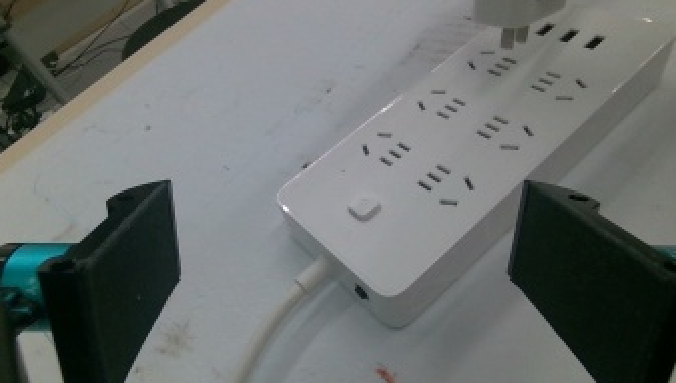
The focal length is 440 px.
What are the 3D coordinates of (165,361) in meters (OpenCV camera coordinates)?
(-0.084, 0.084, 0.205)

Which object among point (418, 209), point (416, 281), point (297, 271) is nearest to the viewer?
point (416, 281)

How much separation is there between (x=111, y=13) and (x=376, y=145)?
2.325 m

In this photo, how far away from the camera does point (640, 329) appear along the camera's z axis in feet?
0.236

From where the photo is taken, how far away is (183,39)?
1.417 feet

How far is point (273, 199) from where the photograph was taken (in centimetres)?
26.1

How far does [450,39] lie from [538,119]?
0.445ft

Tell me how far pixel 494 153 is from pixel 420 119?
0.044 meters

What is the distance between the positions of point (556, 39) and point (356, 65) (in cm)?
13.5

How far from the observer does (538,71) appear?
0.241 m

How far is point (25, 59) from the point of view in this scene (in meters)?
1.409

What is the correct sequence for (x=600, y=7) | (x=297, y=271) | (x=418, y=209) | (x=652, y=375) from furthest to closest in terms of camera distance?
(x=600, y=7) > (x=297, y=271) > (x=418, y=209) > (x=652, y=375)

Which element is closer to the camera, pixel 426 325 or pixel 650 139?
pixel 426 325

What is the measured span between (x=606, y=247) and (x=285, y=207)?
0.153m

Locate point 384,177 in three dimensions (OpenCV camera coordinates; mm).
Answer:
(22, -7, 214)

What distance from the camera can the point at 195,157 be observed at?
30.4 cm

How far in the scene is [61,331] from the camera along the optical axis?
66mm

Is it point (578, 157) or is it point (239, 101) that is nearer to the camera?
point (578, 157)

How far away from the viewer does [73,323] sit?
65 mm

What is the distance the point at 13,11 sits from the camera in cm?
143.0

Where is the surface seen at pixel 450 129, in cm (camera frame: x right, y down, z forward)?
(5.6, -3.1, 22.6)

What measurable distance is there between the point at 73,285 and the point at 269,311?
15.6cm

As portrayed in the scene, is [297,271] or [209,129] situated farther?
[209,129]
